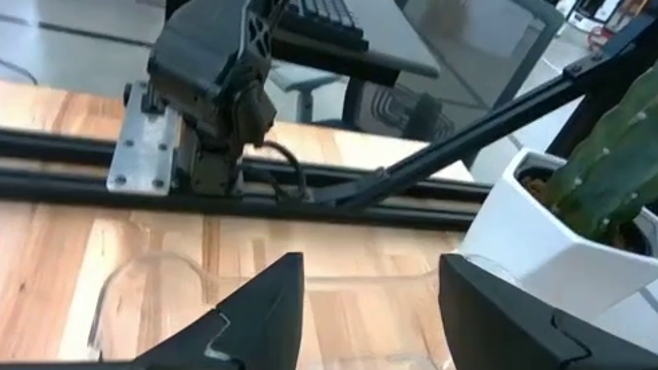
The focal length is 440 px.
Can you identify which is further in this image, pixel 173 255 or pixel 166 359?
pixel 173 255

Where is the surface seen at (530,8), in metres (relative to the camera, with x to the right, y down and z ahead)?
(0.493, -0.432, 1.065)

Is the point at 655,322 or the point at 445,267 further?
the point at 655,322

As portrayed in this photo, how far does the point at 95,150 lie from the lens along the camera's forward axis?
15.65 inches

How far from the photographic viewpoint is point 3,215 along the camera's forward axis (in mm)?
333

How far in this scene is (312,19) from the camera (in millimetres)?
617

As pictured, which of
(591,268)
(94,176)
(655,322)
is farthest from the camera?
(655,322)

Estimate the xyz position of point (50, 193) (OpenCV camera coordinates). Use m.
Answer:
(-0.227, 0.007, 0.353)

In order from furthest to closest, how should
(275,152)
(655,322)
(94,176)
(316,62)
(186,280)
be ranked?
(655,322), (316,62), (275,152), (94,176), (186,280)

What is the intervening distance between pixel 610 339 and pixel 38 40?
258.8 centimetres

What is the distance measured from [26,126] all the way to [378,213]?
35.2cm

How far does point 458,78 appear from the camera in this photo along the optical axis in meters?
1.220

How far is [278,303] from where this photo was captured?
0.253 ft

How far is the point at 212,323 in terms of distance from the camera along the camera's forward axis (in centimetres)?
6.9

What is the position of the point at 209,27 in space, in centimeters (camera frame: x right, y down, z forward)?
(-8.3, -11.0, 30.5)

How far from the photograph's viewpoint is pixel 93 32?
231.4 cm

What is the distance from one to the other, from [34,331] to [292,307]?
0.269 m

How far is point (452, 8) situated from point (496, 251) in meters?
1.010

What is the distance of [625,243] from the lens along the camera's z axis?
341 millimetres

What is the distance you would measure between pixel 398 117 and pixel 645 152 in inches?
42.86

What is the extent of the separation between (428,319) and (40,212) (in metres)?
0.334

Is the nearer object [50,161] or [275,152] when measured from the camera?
[50,161]

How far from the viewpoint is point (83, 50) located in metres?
2.155
